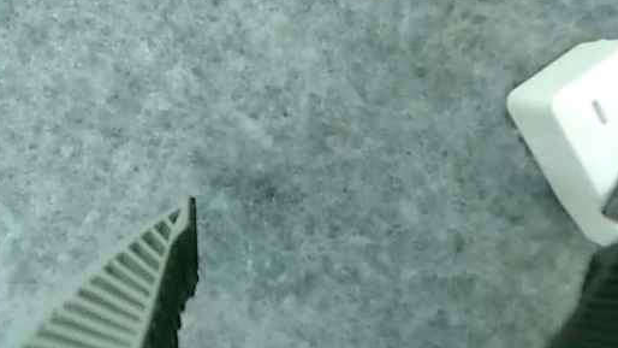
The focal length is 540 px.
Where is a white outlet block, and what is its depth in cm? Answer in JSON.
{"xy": [574, 112], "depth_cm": 13.1}
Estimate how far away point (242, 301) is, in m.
0.143
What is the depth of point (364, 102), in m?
0.145
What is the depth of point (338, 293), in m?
0.148
